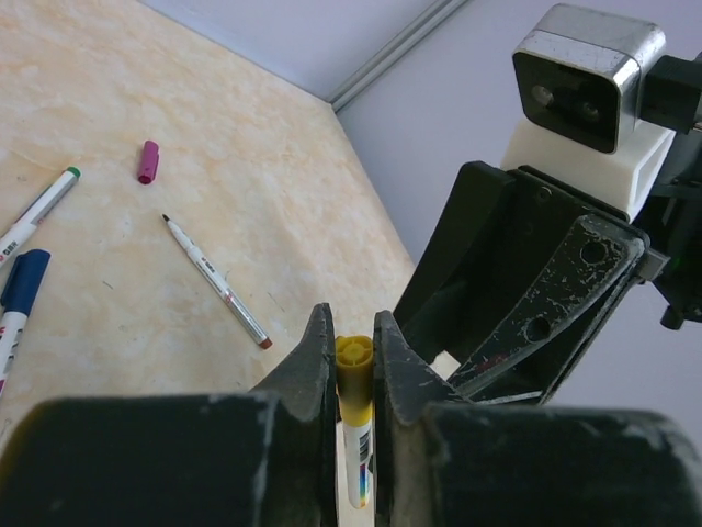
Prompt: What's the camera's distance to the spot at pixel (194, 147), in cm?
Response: Close to 41.9 cm.

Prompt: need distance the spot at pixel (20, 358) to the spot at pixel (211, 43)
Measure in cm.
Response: Roughly 47.2 cm.

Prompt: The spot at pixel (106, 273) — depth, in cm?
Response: Maybe 28.0 cm.

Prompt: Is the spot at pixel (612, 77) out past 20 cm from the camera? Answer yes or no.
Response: No

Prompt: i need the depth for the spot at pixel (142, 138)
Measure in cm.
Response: The depth is 36.8 cm.

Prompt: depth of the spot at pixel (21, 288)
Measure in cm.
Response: Roughly 22.7 cm.

